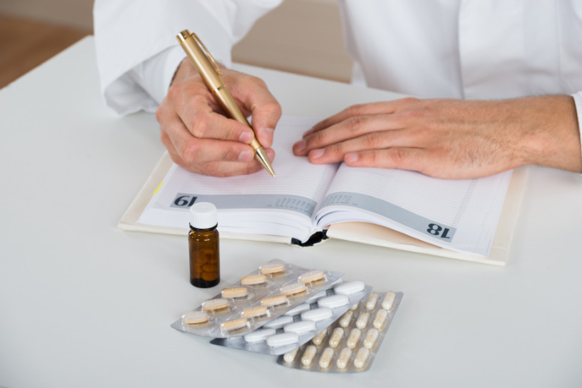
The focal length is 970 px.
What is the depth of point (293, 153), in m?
0.76
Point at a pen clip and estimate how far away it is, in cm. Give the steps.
Position in the image: (206, 53)
Edges: (192, 32), (221, 73)
Apparent size = sqrt((221 - 192)^2 + (73 - 32)^2) = 50 px
Real size: about 3.8 cm
Depth = focal length * real size / apparent size = 970 * 3.8 / 50 = 73.7 cm
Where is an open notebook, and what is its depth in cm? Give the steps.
Position in the image: (339, 206)
Edges: (139, 194), (516, 214)
Apparent size = sqrt((516 - 139)^2 + (214 - 194)^2) = 378 px
Real size: about 27.3 cm
Depth = focal length * real size / apparent size = 970 * 27.3 / 378 = 70.1 cm
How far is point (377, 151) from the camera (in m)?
0.74
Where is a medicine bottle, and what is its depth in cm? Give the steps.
Position in the image: (203, 246)
Edges: (203, 202), (205, 287)
Apparent size = sqrt((205 - 203)^2 + (287 - 202)^2) = 85 px
Real size: about 5.6 cm
Depth = focal length * real size / apparent size = 970 * 5.6 / 85 = 63.9 cm
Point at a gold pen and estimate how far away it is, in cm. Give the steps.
Position in the image: (218, 87)
Edges: (183, 31), (274, 176)
Apparent size = sqrt((274 - 183)^2 + (176 - 31)^2) = 171 px
Real size: about 12.9 cm
Depth = focal length * real size / apparent size = 970 * 12.9 / 171 = 73.2 cm
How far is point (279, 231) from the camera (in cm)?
68.4
